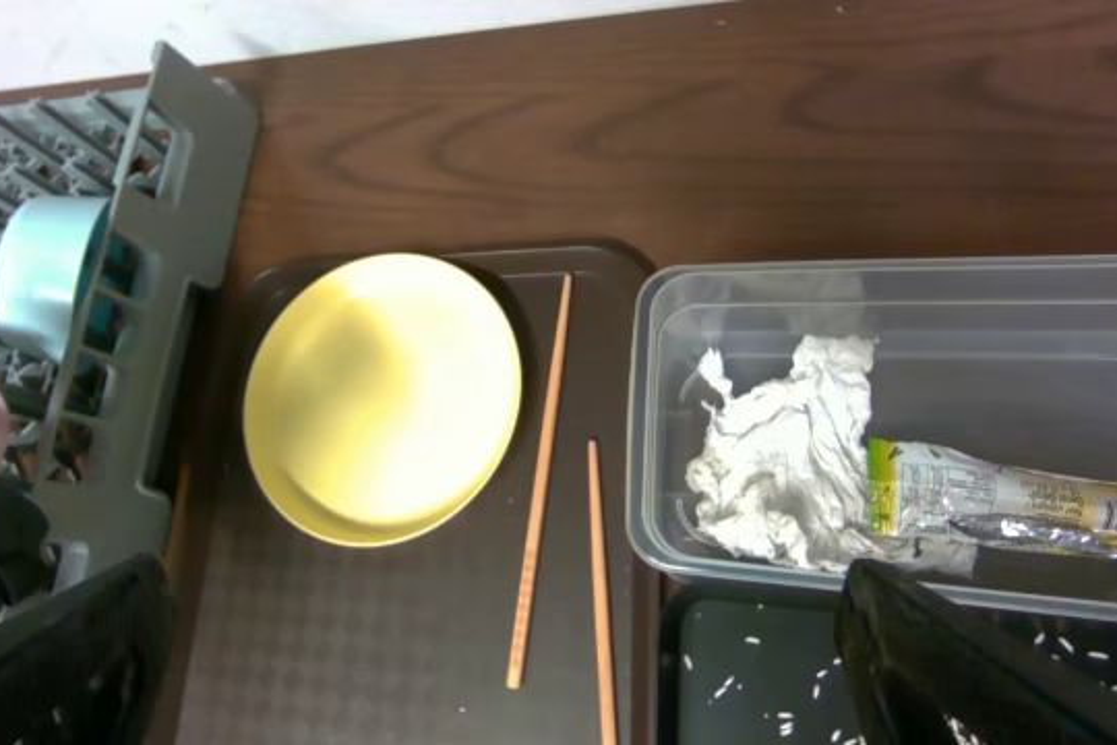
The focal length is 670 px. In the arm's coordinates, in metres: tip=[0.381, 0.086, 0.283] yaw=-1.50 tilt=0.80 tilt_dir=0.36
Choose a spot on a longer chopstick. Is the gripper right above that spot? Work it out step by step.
Longer chopstick: pixel (565, 303)
Where the gripper would land: (649, 606)
Gap right in the image: about -0.040 m
Gap up in the image: about 0.176 m
Image right, in the arm's axes = (cos(yaw), sin(yaw)) = (cos(-1.50), sin(-1.50)) = (0.071, -0.997)
Image up, in the arm's axes = (-sin(yaw), cos(yaw)) = (0.997, 0.071)
Move = gap right * image right + gap up * image up = -0.040 * (0.071, -0.997) + 0.176 * (0.997, 0.071) = (0.173, 0.052) m
Goal = tip + move = (0.381, 0.086) + (0.173, 0.052) = (0.554, 0.138) m
Distance to move = sqrt(0.173^2 + 0.052^2) = 0.181 m
Lined up (within 0.02 m)? 0.181 >= 0.02, so no
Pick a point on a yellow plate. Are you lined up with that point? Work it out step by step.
Yellow plate: pixel (385, 371)
Where the gripper would land: (649, 606)
Gap right in the image: about -0.159 m
Gap up in the image: about 0.143 m
Image right, in the arm's axes = (cos(yaw), sin(yaw)) = (cos(-1.50), sin(-1.50)) = (0.071, -0.997)
Image up, in the arm's axes = (-sin(yaw), cos(yaw)) = (0.997, 0.071)
Move = gap right * image right + gap up * image up = -0.159 * (0.071, -0.997) + 0.143 * (0.997, 0.071) = (0.131, 0.169) m
Goal = tip + move = (0.381, 0.086) + (0.131, 0.169) = (0.512, 0.255) m
Distance to move = sqrt(0.131^2 + 0.169^2) = 0.214 m
Lined up (within 0.02 m)? 0.214 >= 0.02, so no
